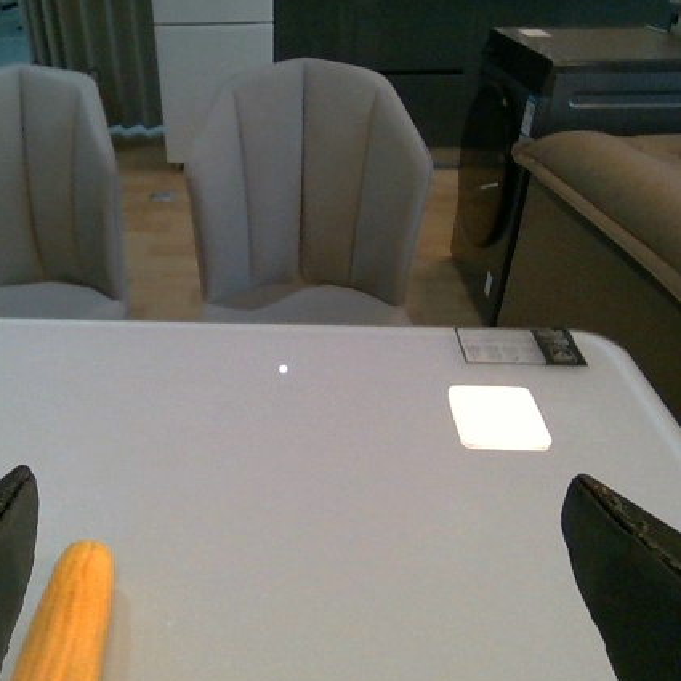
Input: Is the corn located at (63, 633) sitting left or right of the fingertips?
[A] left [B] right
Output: A
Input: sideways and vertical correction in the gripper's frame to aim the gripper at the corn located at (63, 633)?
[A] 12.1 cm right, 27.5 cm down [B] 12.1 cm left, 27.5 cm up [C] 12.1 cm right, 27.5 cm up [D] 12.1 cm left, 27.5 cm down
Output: D
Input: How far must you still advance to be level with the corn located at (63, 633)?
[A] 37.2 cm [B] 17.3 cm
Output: B
